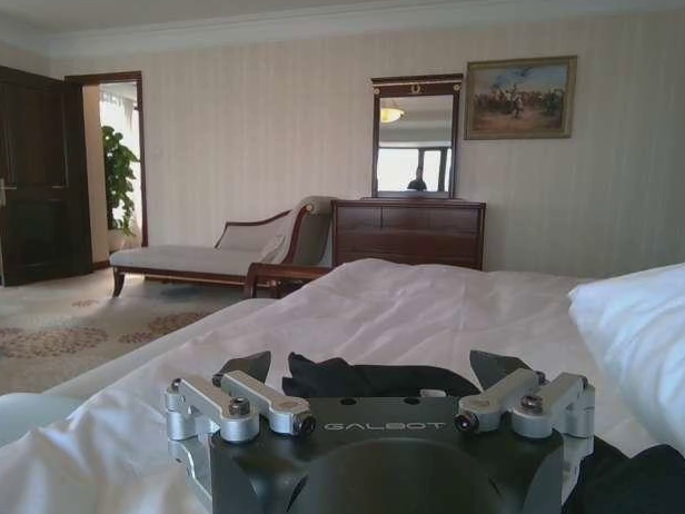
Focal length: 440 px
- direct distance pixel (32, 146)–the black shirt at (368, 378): 15.1 ft
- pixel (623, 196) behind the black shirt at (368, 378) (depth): 8.8 ft
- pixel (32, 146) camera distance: 13.0 ft
